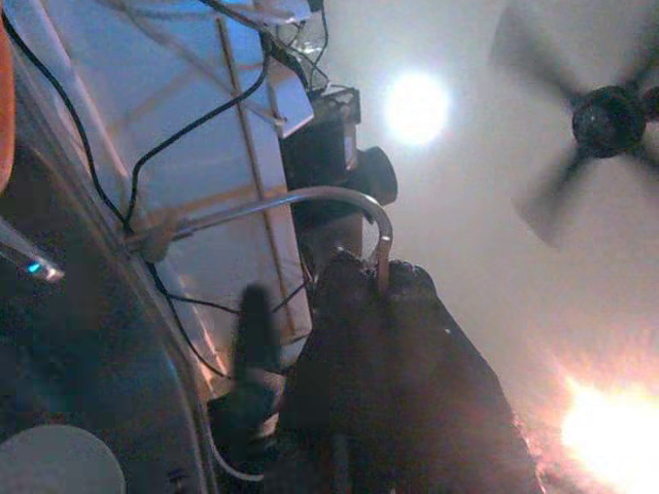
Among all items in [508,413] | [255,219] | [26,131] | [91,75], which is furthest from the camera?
[255,219]

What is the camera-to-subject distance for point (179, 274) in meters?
0.664

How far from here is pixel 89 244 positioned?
463mm

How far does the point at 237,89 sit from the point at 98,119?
0.159 m

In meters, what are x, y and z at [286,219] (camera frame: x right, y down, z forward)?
(-0.067, -0.049, 0.658)

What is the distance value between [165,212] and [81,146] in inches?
5.17

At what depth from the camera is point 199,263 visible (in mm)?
664

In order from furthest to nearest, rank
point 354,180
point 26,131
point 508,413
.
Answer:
point 354,180 > point 26,131 > point 508,413

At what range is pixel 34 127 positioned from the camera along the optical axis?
0.369 m

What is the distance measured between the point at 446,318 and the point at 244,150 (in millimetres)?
518

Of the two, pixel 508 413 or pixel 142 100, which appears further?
pixel 142 100

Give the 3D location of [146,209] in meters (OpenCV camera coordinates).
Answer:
(-0.242, -0.055, 0.553)

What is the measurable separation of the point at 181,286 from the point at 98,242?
220 mm

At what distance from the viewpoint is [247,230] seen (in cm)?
65.4

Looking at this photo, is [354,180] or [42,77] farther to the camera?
[354,180]

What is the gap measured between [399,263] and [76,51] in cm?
47.9

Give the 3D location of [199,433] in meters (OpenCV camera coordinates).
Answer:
(-0.187, 0.263, 0.600)

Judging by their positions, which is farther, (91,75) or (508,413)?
(91,75)

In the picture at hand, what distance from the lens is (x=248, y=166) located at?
22.52 inches

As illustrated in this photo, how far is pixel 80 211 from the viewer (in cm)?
43.8

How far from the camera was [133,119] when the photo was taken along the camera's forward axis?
48.0cm

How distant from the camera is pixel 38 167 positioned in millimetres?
380

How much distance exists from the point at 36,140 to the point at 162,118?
0.485 feet
